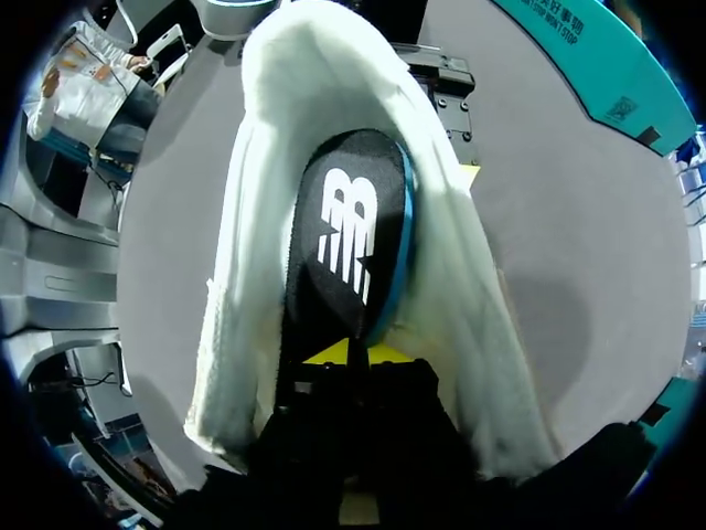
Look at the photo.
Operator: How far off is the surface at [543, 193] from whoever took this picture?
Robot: about 12.8 cm
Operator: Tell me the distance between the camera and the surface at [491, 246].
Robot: about 13.1 cm
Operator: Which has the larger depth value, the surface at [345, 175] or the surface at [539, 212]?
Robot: the surface at [539, 212]
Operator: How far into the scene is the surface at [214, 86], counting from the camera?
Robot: about 20.7 cm
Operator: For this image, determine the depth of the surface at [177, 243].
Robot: about 17.6 cm
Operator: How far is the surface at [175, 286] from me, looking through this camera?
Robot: about 17.1 cm
